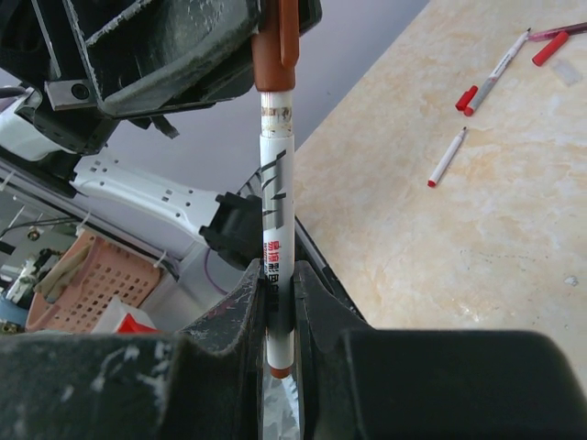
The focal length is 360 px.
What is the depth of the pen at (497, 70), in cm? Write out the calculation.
Physical size ≈ 13.5 cm
Endpoints: (466, 114), (529, 28)
Size in the image = sqrt((529 - 466)^2 + (114 - 28)^2) = 107 px
Depth = focal length * physical size / size in the image = 360 * 13.5 / 107 = 45.4 cm
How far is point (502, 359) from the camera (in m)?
0.033
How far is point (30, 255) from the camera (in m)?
1.460
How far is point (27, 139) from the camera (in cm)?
39.0
